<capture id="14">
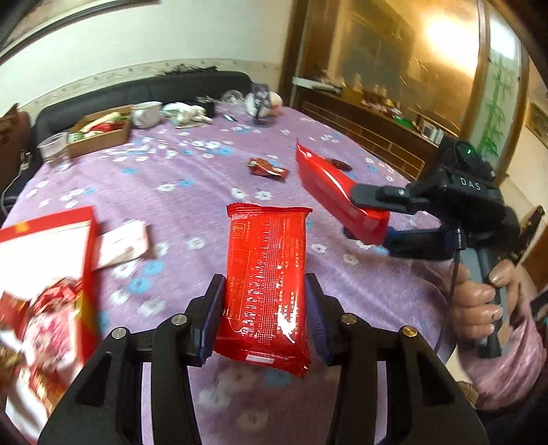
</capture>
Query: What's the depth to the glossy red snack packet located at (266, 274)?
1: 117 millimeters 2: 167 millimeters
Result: 1
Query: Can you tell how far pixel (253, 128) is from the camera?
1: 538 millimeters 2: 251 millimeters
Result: 1
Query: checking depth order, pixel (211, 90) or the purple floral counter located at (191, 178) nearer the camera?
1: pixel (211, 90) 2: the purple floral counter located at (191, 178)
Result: 2
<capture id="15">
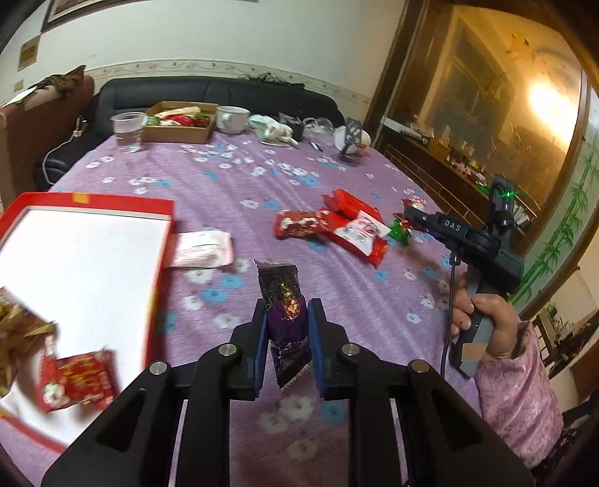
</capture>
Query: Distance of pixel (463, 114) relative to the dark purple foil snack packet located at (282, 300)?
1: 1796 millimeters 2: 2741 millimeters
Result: 1
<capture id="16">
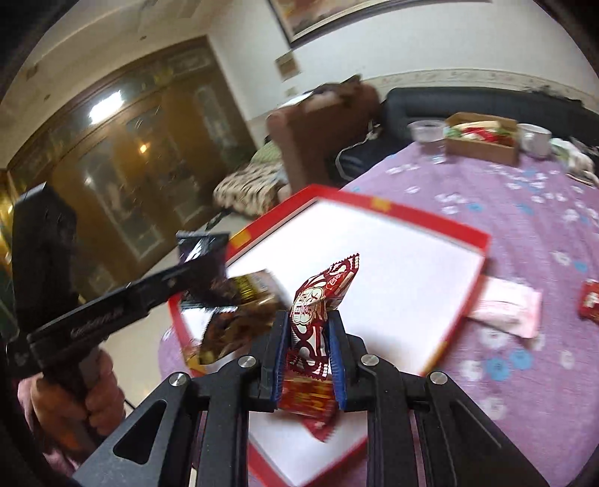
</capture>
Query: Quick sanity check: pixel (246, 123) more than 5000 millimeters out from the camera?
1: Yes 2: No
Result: 2
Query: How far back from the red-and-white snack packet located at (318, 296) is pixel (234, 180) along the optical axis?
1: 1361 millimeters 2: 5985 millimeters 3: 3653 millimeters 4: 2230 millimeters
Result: 4
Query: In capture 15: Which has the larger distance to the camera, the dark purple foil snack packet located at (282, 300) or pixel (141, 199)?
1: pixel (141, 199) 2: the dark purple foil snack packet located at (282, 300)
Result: 1
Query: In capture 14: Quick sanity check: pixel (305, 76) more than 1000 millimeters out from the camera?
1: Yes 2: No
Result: 1
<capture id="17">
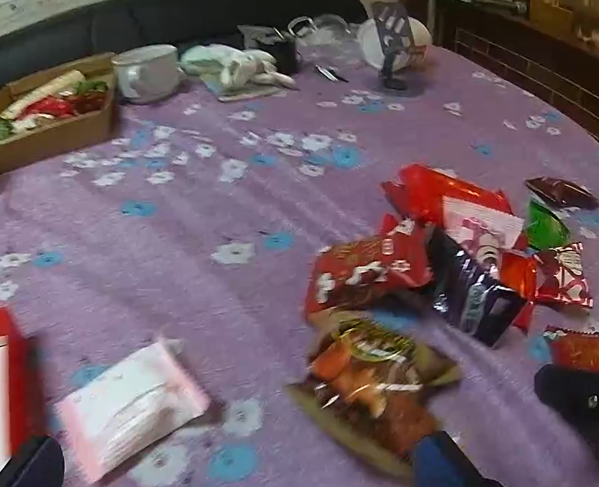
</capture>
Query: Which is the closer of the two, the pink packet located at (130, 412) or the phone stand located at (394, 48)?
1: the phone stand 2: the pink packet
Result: 2
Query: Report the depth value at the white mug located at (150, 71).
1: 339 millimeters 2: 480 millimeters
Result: 2
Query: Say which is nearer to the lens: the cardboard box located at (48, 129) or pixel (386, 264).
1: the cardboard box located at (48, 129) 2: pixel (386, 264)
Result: 2
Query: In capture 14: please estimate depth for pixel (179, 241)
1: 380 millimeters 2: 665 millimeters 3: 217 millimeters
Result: 3
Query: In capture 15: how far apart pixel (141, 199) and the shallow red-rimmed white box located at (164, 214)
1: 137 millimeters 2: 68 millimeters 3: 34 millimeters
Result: 3
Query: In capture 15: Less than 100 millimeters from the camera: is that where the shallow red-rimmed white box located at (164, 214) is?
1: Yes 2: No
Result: 2
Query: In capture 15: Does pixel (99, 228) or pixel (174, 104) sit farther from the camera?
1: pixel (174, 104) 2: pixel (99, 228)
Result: 1
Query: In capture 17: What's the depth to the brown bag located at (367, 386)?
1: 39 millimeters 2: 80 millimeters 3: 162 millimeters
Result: 3
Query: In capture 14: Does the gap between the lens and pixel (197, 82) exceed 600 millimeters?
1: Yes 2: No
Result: 1
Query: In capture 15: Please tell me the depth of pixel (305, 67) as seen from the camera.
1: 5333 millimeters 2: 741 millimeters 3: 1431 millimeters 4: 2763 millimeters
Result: 3
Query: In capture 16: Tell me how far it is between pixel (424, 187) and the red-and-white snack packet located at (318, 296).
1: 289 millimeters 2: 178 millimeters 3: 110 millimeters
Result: 1
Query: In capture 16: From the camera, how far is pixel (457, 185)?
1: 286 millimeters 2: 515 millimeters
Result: 1
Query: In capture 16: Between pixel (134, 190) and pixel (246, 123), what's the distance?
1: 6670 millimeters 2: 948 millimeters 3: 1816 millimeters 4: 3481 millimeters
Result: 3
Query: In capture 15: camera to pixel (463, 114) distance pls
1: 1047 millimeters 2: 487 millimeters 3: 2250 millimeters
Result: 1
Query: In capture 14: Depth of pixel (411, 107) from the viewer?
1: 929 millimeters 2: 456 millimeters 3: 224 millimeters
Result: 1
